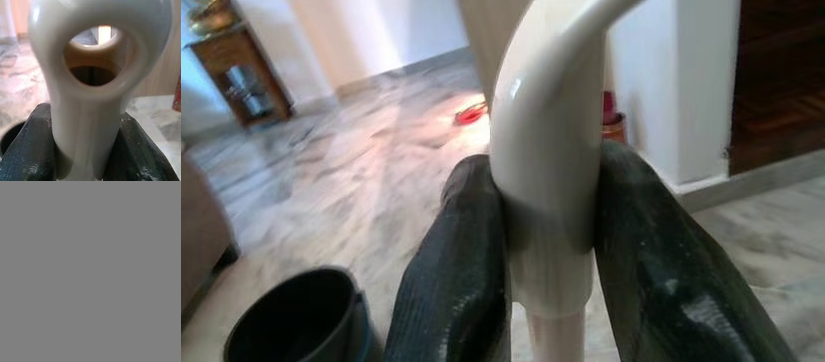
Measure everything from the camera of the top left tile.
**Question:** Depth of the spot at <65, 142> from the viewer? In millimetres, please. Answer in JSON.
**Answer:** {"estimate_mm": 64}

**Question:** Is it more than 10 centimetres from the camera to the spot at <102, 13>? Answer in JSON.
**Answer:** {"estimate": false}

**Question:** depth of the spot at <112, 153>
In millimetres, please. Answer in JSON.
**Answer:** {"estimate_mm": 77}

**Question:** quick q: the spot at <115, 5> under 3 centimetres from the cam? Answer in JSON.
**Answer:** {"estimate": false}

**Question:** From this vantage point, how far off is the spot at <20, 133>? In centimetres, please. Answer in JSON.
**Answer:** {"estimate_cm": 7.1}

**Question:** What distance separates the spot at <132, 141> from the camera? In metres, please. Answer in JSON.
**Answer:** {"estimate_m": 0.071}

